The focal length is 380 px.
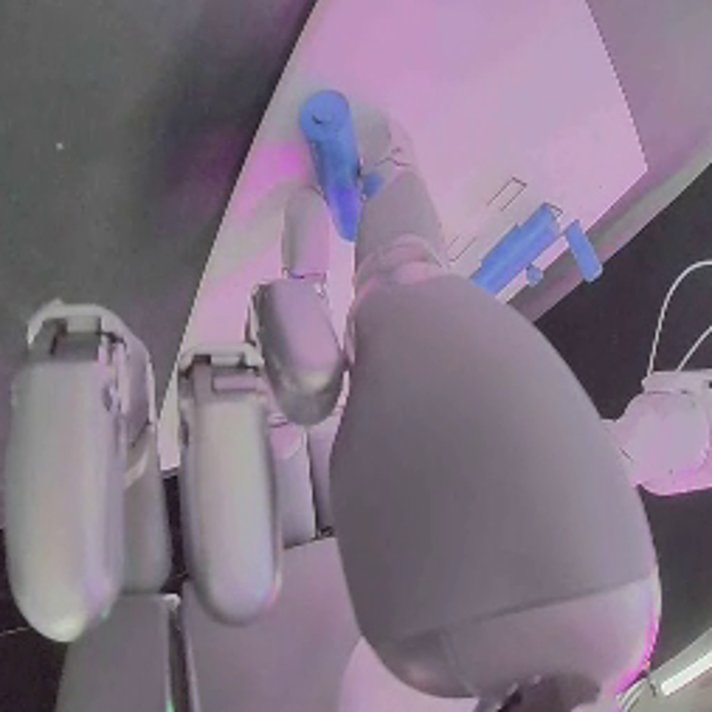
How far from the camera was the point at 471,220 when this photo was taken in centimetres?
17.5

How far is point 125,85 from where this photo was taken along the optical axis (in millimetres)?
68

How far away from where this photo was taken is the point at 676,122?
0.759 ft

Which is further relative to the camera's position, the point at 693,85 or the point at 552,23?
the point at 693,85

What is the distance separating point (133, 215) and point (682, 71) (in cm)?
31.7

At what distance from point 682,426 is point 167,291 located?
441mm

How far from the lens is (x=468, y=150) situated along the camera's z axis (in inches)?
5.62

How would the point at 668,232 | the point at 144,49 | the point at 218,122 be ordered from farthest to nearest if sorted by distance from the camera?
the point at 668,232 > the point at 218,122 > the point at 144,49

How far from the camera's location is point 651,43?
5.10 inches

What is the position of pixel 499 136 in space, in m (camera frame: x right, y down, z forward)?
(0.061, -0.074, 0.143)

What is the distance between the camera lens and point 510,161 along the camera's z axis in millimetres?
163

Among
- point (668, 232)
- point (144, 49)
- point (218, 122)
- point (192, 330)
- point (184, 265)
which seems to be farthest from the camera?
point (668, 232)

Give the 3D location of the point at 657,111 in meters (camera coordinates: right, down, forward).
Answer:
(0.217, -0.137, 0.195)

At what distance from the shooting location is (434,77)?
104 mm

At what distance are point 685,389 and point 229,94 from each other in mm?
463

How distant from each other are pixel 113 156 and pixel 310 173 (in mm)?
61

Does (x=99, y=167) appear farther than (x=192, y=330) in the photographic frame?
No

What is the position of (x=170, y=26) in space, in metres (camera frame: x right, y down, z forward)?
(-0.041, -0.055, 0.063)

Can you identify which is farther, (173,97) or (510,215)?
(510,215)

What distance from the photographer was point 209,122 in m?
0.089

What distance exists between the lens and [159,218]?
0.107m

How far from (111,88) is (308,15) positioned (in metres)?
0.049

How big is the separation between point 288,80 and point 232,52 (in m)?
0.016
